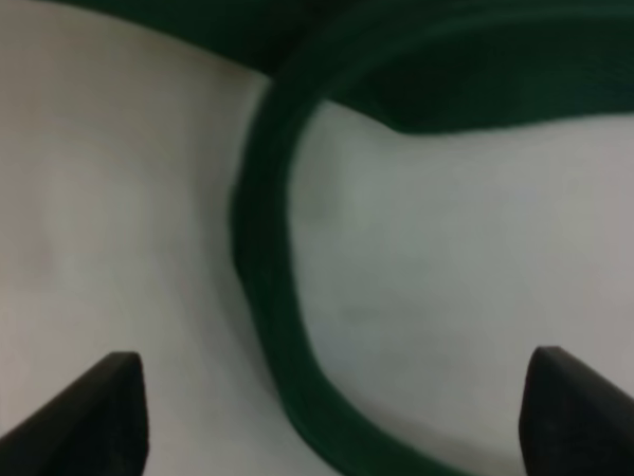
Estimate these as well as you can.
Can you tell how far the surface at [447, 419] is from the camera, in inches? about 7.2in
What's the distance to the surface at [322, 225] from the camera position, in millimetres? about 169mm
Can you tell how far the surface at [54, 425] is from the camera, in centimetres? about 9.3cm
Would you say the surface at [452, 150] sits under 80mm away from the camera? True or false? false
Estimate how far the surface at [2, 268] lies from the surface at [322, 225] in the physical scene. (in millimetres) about 85mm
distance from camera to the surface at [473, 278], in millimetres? about 175mm
